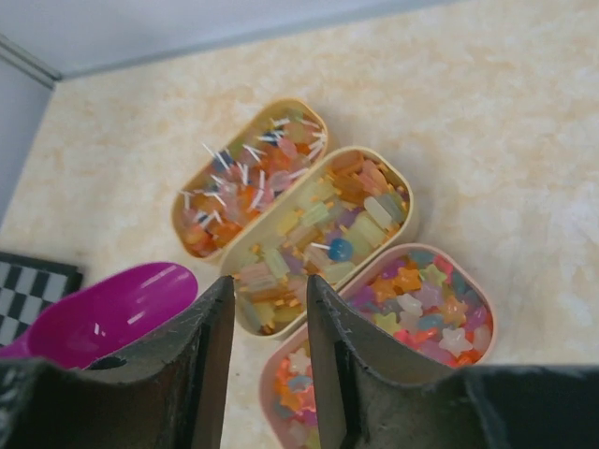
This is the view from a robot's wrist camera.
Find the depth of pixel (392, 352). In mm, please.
About 81 millimetres
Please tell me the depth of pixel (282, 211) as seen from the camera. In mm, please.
About 382 millimetres
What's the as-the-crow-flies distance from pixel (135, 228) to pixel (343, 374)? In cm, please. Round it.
About 50 centimetres
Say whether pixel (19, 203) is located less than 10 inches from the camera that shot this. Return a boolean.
False
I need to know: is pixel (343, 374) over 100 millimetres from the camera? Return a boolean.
False
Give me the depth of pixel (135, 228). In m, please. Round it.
About 0.52 metres
